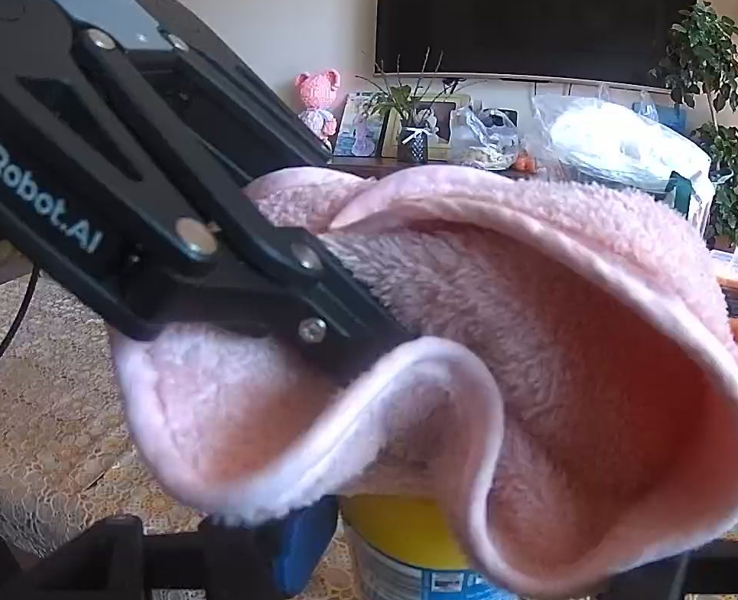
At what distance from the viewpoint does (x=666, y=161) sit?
0.542 meters

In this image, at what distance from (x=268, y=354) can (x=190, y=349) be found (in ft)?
0.048

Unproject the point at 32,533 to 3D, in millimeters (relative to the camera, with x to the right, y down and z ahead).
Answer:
(-202, 127, 271)

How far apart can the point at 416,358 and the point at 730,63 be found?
6.137 feet

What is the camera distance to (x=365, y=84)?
7.232 ft

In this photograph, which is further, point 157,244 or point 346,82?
point 346,82

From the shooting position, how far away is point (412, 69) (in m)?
2.066

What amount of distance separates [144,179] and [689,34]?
5.936ft

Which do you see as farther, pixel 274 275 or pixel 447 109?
pixel 447 109

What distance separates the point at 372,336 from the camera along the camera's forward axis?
0.105m

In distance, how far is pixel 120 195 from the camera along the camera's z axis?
0.073 metres

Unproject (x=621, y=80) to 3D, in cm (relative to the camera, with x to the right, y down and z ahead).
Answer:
(81.8, -76.0, 168.5)

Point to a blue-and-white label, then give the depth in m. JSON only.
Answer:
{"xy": [423, 583], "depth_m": 0.120}

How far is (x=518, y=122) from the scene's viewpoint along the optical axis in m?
1.976

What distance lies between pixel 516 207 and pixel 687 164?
0.561m

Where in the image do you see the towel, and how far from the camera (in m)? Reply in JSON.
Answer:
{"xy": [576, 353], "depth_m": 0.096}

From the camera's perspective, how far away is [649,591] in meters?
0.062

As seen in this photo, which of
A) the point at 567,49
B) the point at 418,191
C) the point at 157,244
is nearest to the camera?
the point at 157,244

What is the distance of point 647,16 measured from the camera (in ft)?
5.135
